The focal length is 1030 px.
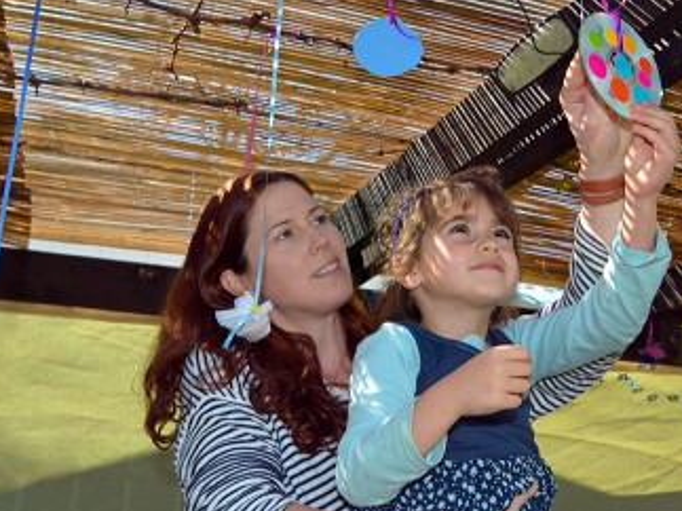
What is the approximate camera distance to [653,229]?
1.16 metres

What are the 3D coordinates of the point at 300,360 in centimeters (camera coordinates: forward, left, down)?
(133, 5, 14)

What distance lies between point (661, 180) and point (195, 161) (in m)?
1.98

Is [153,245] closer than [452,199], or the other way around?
[452,199]

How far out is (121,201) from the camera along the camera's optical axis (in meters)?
3.24

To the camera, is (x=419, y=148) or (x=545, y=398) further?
(x=419, y=148)

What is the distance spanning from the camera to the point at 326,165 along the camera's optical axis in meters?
2.98

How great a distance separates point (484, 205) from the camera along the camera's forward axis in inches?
53.3

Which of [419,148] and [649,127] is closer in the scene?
[649,127]

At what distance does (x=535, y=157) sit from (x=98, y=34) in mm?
1075

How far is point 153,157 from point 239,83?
19.1 inches

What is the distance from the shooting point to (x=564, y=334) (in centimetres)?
126

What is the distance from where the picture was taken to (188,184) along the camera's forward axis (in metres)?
3.09

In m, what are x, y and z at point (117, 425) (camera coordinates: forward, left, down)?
(3.25, 0.71, 0.54)

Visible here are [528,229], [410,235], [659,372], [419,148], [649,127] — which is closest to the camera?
[649,127]

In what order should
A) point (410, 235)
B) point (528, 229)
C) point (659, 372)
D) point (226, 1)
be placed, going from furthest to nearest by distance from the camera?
point (659, 372), point (528, 229), point (226, 1), point (410, 235)

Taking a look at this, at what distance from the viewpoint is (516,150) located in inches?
99.9

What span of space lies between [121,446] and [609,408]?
1804 millimetres

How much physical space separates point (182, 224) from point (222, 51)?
1123mm

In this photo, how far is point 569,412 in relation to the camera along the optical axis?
12.4ft

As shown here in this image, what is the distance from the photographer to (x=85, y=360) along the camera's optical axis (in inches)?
129

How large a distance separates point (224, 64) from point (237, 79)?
0.08 meters

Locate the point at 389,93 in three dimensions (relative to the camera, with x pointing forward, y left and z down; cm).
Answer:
(258, -12, -41)
